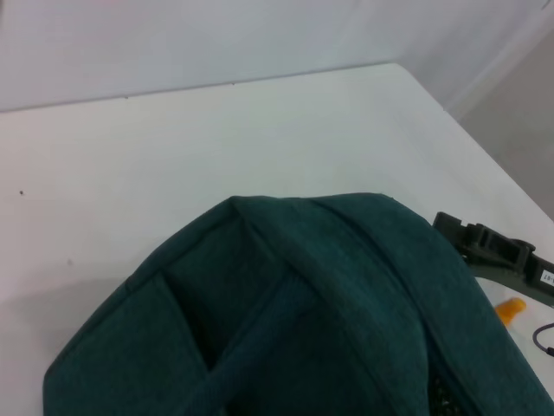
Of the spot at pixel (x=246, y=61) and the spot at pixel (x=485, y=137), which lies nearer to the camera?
The spot at pixel (x=246, y=61)
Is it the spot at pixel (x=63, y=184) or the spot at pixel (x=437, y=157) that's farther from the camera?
The spot at pixel (x=437, y=157)
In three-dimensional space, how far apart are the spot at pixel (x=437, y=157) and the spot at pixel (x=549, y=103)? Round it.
Approximately 0.79 m
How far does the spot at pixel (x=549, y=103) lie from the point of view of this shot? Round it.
Approximately 1.30 m
